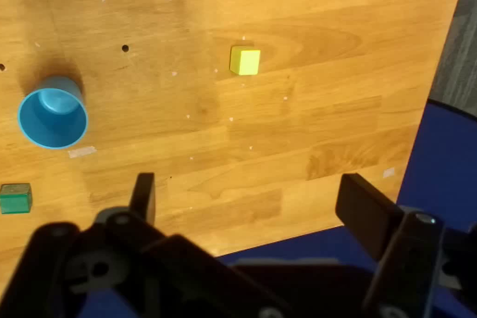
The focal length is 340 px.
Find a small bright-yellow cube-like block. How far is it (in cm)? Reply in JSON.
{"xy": [250, 62], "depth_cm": 49.2}
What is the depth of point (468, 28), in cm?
138.3
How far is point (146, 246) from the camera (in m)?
0.095
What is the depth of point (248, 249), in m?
0.720
